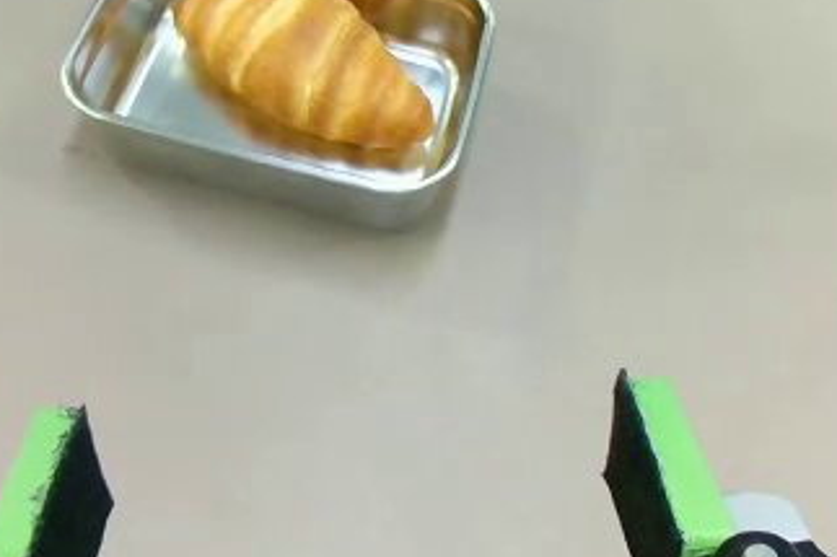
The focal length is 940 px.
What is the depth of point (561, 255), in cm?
43.2
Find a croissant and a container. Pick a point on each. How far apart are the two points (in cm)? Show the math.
Croissant: pixel (291, 50), depth ≈ 43.6 cm
Container: pixel (130, 76), depth ≈ 47.4 cm
Offset across the image ≈ 8.5 cm
Depth offset = 47.4 − 43.6 = 3.8 cm
Straight-line distance = √(offset across the image² + depth offset²) = √(8.5² + 3.8²) = 9.3 cm
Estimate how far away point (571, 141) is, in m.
0.467
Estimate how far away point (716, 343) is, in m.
0.407
